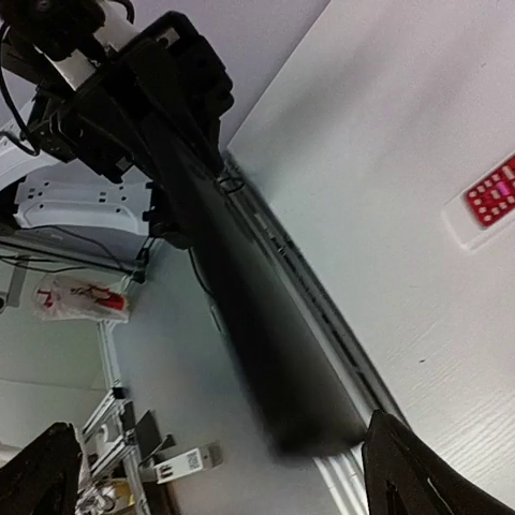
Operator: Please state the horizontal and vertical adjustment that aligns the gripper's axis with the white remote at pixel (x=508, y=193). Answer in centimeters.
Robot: 27.1 centimeters right, then 2.3 centimeters up
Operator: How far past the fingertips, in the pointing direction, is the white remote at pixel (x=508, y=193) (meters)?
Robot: 0.204 meters
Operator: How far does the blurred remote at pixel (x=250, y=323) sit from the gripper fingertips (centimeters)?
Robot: 4.8 centimeters
